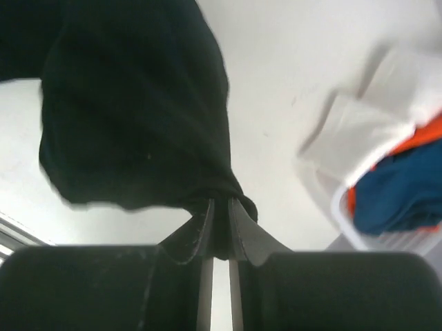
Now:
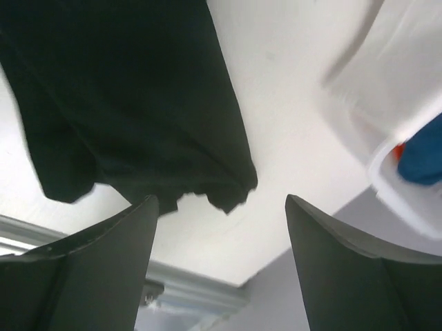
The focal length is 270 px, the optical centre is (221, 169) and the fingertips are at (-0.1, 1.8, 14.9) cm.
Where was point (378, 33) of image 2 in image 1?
[329, 126]
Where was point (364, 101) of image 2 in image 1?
[324, 162]
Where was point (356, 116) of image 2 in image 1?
[320, 173]
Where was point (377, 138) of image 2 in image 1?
[334, 185]
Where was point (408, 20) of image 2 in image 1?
[345, 118]
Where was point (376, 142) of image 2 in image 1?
[334, 188]
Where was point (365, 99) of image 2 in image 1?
[325, 161]
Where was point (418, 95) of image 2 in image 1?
[355, 157]
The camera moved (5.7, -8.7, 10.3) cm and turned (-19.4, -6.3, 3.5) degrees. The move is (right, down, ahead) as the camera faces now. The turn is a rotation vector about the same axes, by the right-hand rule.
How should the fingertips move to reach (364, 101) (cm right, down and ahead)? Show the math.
Match in image 1: (324, 162)
Lens distortion: small
With the camera's turn undone = (324, 162) rotated by (19.4, 6.3, -3.5) degrees = (366, 55)
Disparity in y = 55 − 101 = -46 px
Pixels from centre = 55 − 169 = -114 px
Depth = (focal length × move down − pixels from centre × move ahead) / disparity = (270 × (-8.7) − (-114) × 10.3) / (-46) = (-2349 − (-1174.2)) / (-46) = -1174.8 / (-46) = 25.5 cm
Right of the camera ≈ 13.6 cm
Down from the camera ≈ -6.5 cm
Offset = (right, down, depth) − fingertips = (13.6, -6.5, 25.5) − (-0.1, 1.8, 14.9) = (13.7, -8.3, 10.6) cm
Between the fingers? no
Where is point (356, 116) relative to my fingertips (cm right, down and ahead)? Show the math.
Match in image 1: (320, 173)
Lens distortion: small
With the camera's turn undone = (320, 173) rotated by (19.4, 6.3, -3.5) degrees = (360, 68)
Disparity in y = 68 − 116 = -48 px
Pixels from centre = 68 − 169 = -101 px
Depth = (focal length × move down − pixels from centre × move ahead) / disparity = (270 × (-8.7) − (-101) × 10.3) / (-48) = (-2349 − (-1040.3)) / (-48) = -1308.7 / (-48) = 27.3 cm
Right of the camera ≈ 13.8 cm
Down from the camera ≈ -5.4 cm
Offset = (right, down, depth) − fingertips = (13.8, -5.4, 27.3) − (-0.1, 1.8, 14.9) = (13.9, -7.2, 12.4) cm
Between the fingers? no
